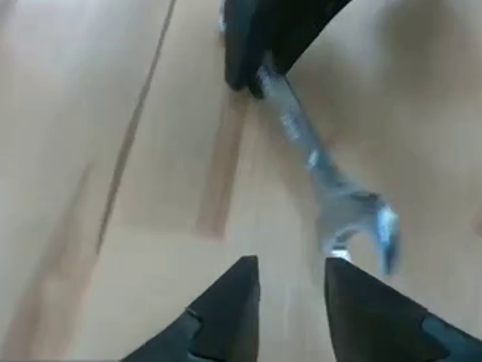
Please estimate the fingertips' distance from the silver wrench at (336, 180). In inches, please. A rough figure will do.
2

